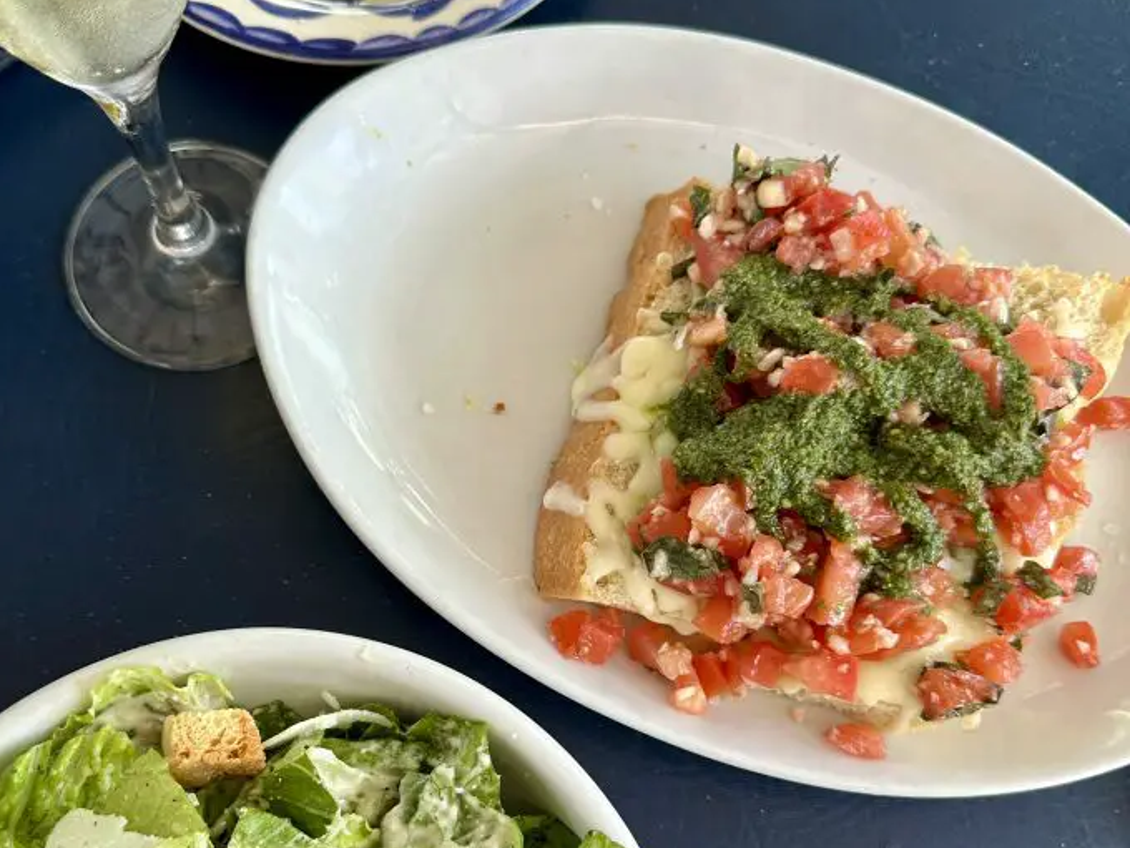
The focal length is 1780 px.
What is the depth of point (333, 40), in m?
0.48
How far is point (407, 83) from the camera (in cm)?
48.0
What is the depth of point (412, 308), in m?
0.48
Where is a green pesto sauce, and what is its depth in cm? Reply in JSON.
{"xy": [856, 413], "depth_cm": 43.2}
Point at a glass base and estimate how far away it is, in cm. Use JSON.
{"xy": [158, 276], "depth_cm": 48.1}
